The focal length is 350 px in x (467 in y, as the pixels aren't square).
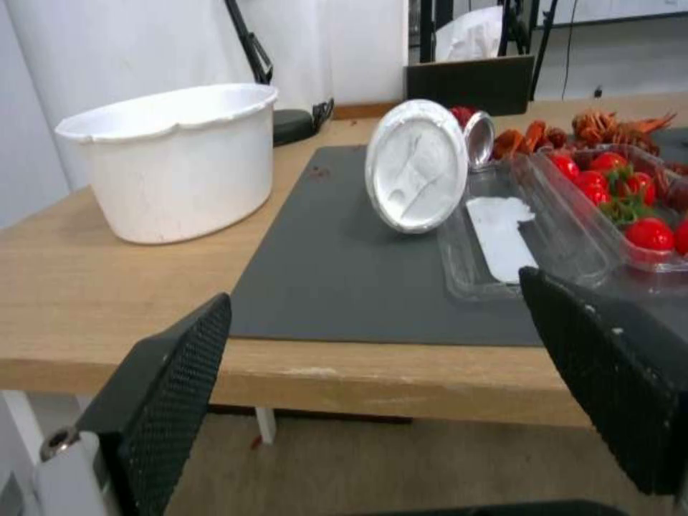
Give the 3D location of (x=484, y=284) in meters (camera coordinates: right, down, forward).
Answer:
(0.097, 0.012, 0.239)

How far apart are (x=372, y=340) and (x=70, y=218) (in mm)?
441

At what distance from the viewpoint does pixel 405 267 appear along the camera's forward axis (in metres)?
0.284

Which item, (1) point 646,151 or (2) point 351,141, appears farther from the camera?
(2) point 351,141

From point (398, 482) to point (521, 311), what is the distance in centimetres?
85.6

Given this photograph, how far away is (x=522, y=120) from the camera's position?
623 millimetres

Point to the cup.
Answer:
[417, 166]

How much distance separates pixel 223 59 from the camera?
792 millimetres

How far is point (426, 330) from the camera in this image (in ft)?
0.742

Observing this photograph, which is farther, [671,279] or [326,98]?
[326,98]

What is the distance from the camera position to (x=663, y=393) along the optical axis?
6.6cm

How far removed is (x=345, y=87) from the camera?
74.3cm

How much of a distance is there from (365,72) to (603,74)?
8.398ft

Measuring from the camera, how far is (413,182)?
0.298 meters

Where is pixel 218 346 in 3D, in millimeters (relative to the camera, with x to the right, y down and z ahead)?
(-38, 19, 105)

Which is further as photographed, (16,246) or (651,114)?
(651,114)

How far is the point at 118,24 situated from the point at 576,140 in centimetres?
93.3

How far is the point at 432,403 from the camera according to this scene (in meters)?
0.200
